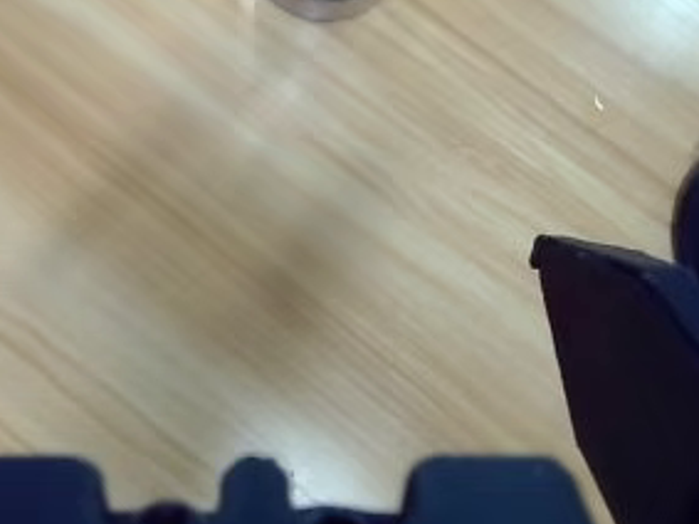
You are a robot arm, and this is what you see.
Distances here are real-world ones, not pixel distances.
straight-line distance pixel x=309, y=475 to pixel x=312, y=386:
3.6 cm
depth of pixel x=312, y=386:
30.5 cm
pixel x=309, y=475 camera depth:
29.8 cm
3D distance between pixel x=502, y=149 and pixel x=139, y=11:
17.3 cm
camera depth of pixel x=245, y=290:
30.8 cm
